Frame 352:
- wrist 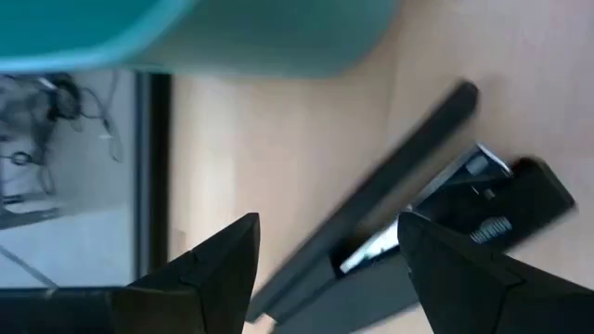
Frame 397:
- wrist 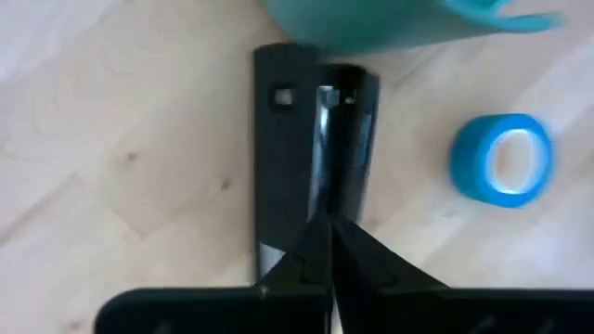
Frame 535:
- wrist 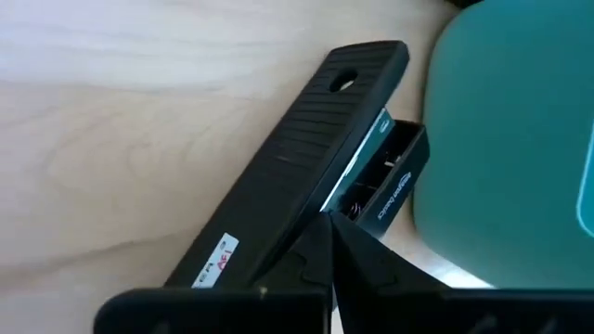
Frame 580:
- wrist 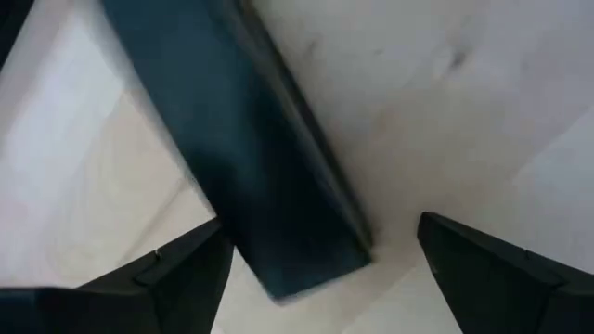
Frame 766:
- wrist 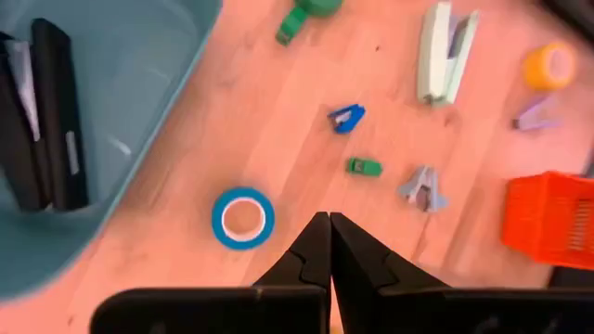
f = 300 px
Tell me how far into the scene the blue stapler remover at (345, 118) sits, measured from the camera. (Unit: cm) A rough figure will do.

33 cm

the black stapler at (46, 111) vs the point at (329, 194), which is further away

the point at (329, 194)

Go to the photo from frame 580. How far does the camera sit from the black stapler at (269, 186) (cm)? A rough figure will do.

9 cm

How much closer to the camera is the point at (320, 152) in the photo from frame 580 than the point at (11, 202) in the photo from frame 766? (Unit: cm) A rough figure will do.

14 cm

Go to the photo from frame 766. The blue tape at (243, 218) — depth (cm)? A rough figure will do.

31 cm

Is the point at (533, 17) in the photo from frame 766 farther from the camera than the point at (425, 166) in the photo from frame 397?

yes

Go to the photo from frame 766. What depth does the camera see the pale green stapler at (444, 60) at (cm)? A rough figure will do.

35 cm

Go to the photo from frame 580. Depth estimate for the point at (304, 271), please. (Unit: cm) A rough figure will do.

10 cm

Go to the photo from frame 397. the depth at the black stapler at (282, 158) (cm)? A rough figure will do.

15 cm

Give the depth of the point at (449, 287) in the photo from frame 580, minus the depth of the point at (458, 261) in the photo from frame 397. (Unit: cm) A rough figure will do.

-13 cm

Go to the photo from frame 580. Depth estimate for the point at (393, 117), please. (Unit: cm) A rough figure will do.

11 cm

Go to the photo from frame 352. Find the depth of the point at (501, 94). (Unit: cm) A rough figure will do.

13 cm

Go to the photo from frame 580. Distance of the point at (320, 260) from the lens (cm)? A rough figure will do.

9 cm

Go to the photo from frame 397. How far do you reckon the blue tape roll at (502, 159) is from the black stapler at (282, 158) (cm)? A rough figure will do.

15 cm

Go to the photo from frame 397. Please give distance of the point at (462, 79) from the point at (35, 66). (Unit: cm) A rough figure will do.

24 cm

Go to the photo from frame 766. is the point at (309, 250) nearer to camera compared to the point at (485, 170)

yes

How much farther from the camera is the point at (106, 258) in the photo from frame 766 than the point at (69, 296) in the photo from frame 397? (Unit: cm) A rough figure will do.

12 cm

